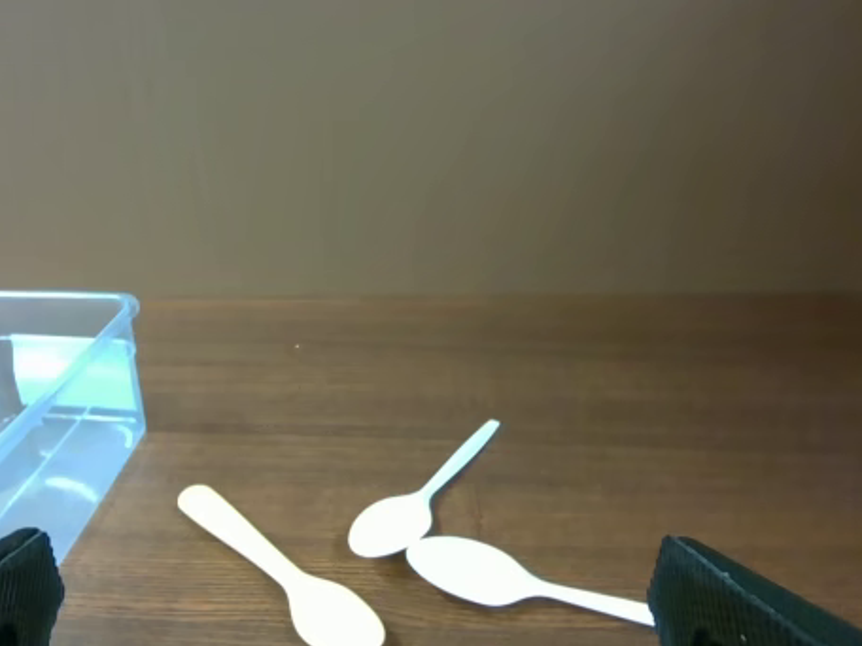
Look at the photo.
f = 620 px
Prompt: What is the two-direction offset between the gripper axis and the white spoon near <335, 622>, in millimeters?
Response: 9 millimetres left; 171 millimetres down.

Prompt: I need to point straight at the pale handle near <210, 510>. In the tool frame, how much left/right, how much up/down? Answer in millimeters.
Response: 86 millimetres left; 172 millimetres down.

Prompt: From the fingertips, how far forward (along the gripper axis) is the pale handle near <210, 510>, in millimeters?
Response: About 214 millimetres.

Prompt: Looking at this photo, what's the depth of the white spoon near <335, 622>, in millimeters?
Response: About 289 millimetres.

